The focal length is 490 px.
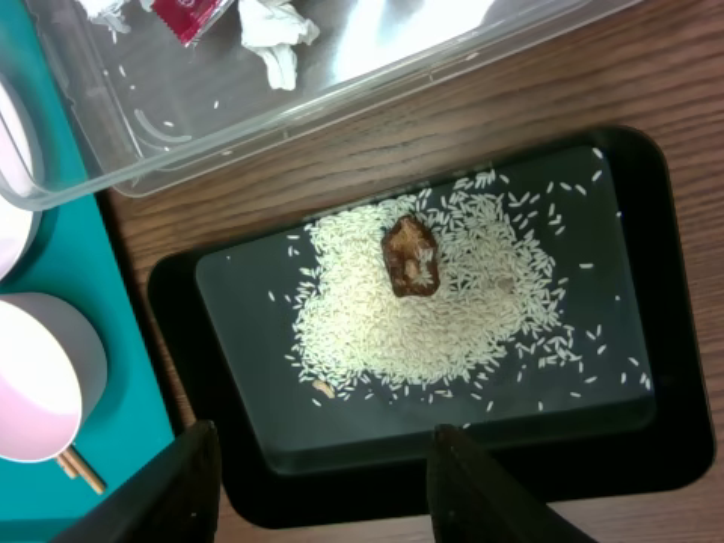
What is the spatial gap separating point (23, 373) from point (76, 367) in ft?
0.252

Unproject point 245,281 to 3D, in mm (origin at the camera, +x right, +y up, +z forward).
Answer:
(-75, -6, 307)

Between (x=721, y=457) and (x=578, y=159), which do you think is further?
(x=721, y=457)

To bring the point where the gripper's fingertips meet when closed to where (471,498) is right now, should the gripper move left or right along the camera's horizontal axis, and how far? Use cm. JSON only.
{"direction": "right", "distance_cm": 2.4}

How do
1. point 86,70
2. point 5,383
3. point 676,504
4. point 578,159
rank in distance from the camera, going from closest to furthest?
1. point 578,159
2. point 86,70
3. point 676,504
4. point 5,383

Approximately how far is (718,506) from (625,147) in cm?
21.9

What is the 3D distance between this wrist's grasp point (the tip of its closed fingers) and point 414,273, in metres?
0.179

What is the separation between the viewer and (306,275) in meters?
0.299

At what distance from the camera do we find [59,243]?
0.321 m

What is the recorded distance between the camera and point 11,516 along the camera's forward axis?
0.401 meters

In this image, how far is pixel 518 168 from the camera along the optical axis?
265 millimetres

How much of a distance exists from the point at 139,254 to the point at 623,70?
29.8 cm

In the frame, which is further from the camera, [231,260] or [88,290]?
[88,290]

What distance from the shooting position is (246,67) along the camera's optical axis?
10.52 inches

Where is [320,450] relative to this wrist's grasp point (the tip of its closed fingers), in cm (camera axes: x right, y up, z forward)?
(-2.0, -8.7, 23.8)

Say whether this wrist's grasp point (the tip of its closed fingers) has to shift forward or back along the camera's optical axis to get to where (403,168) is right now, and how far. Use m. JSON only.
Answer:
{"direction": "forward", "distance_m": 0.182}

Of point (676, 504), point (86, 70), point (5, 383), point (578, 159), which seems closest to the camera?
point (578, 159)

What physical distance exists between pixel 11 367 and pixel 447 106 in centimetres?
34.1

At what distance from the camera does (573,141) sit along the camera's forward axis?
0.257 meters

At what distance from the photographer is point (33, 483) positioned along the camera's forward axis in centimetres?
38.6

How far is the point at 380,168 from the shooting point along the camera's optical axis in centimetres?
27.8

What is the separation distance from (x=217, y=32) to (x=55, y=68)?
0.109 m

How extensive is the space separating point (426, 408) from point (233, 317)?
136 millimetres

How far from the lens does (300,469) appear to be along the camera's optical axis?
33.8cm

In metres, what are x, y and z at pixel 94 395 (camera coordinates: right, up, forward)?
(-0.179, -0.083, 0.312)

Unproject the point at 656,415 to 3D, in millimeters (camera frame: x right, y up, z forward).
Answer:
(164, -81, 287)

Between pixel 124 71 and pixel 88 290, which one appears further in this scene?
pixel 88 290
